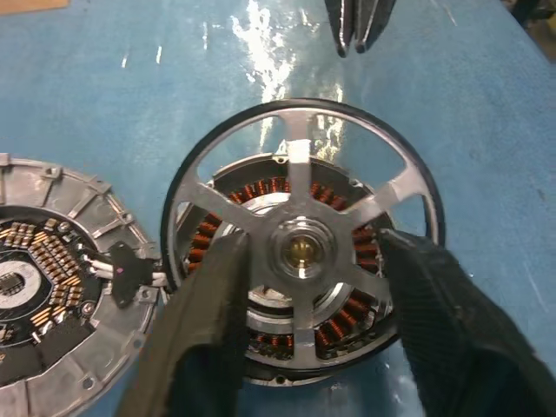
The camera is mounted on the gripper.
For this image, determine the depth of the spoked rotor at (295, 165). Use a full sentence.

The spoked rotor at (295, 165) lies at roughly 99 mm from the camera.

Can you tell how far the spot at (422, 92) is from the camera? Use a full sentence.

From the look of it, the spot at (422, 92) is 222 mm from the camera.

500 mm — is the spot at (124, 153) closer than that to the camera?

Yes

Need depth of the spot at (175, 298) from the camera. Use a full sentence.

Relative to the camera, the spot at (175, 298) sits at a depth of 72 mm.

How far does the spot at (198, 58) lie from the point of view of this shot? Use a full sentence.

The depth at the spot at (198, 58) is 245 mm.

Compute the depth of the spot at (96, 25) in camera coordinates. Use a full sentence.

The depth of the spot at (96, 25) is 270 mm.

